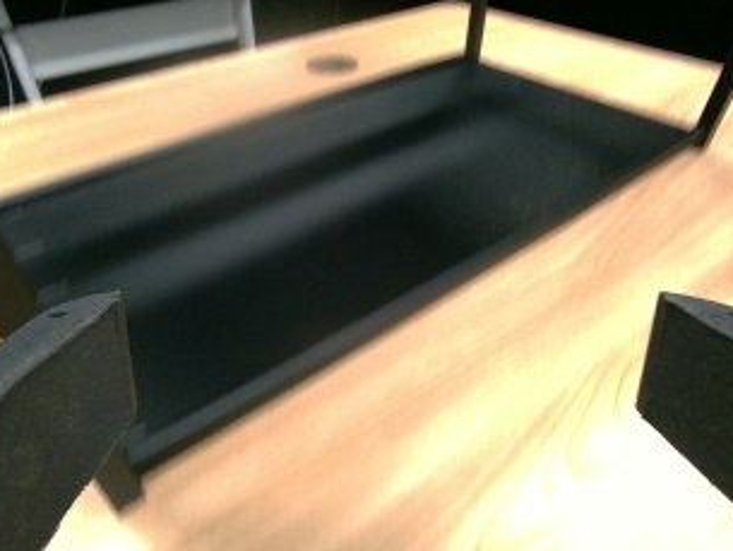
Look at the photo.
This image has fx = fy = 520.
I'd like the distance from the camera to the spot at pixel (22, 215). 28.0 cm
nearer the camera? the spot at pixel (664, 287) or the spot at pixel (484, 465) the spot at pixel (484, 465)
please estimate depth for the spot at pixel (198, 200) 29.2 cm
how far away is the spot at pixel (404, 263) from the camera in this shot 25.7 cm
I want the one farther from the camera, the spot at pixel (628, 381) or the spot at pixel (179, 472). the spot at pixel (628, 381)
